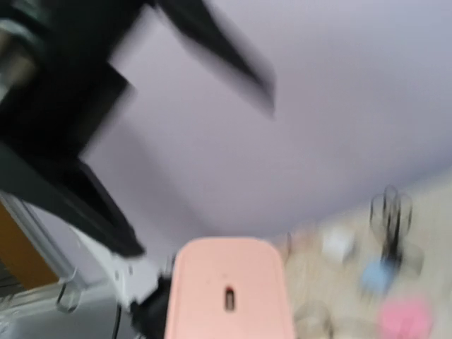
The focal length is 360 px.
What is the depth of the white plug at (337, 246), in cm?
58.9
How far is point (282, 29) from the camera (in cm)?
51.7
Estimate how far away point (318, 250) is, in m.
0.603
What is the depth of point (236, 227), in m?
0.687
